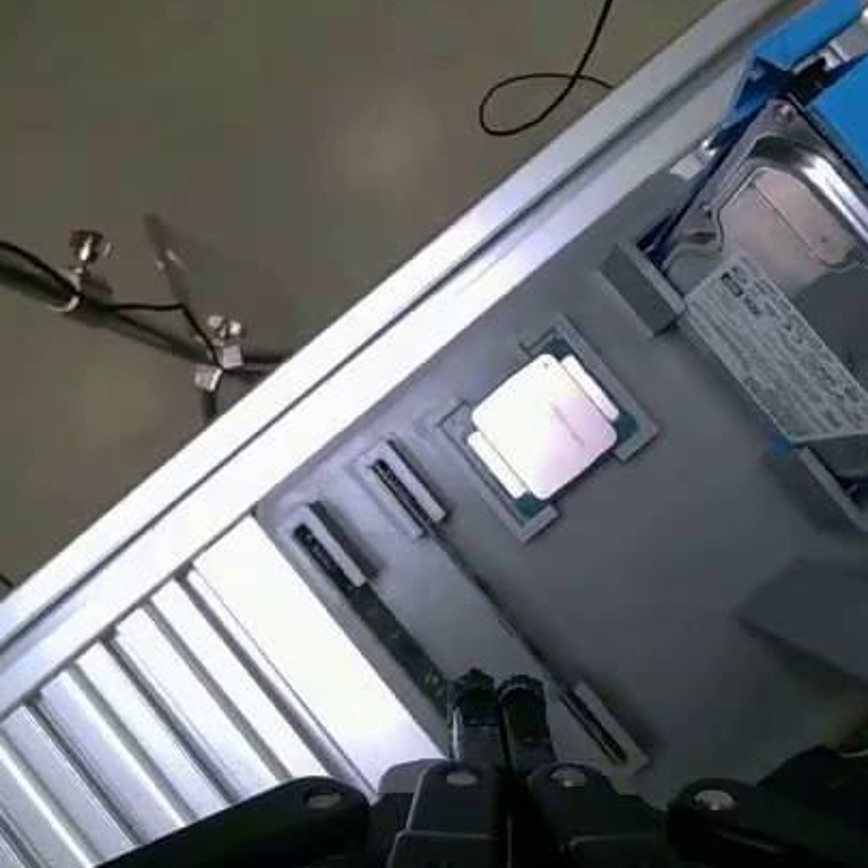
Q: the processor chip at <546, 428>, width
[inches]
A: 1.9 inches
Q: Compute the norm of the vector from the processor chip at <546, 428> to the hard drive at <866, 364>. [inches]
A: 4.6 inches
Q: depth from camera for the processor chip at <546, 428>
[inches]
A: 11.9 inches
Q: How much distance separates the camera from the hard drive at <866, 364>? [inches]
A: 8.1 inches
